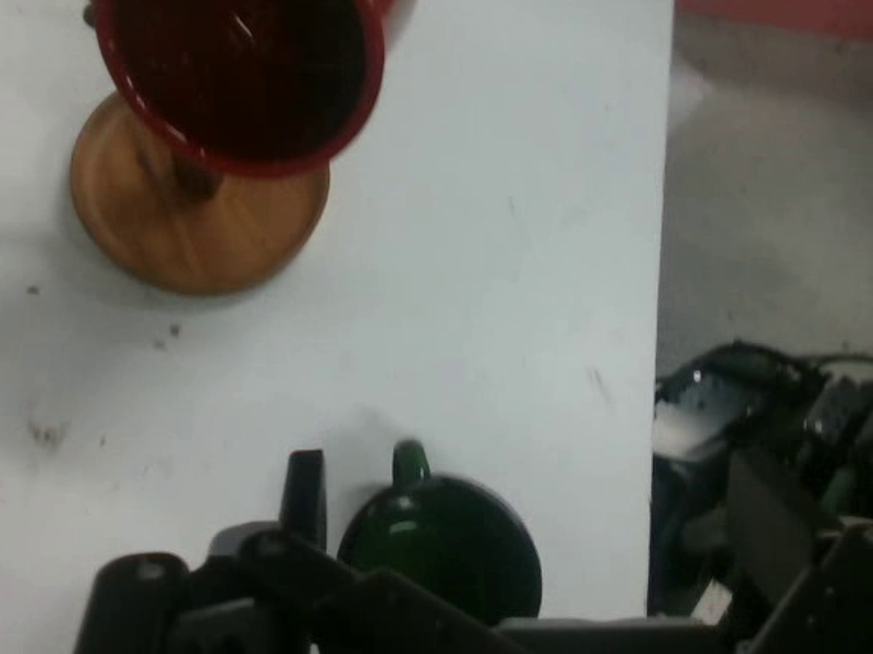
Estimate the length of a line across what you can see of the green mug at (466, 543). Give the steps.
Actual size ≈ 8.1 cm
Edge pixels: (372, 497), (541, 581)
Size in pixels = √((541 - 372)² + (581 - 497)²) = 189 px
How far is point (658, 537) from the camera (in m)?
0.93
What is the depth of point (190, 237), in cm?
52.1
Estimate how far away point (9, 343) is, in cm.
50.1
